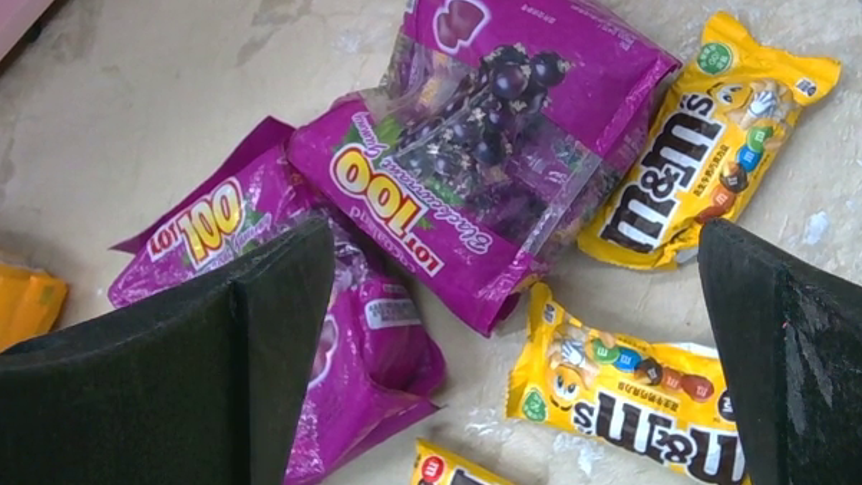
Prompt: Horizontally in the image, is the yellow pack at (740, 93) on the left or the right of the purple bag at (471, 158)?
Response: right

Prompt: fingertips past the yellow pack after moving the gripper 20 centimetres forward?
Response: yes

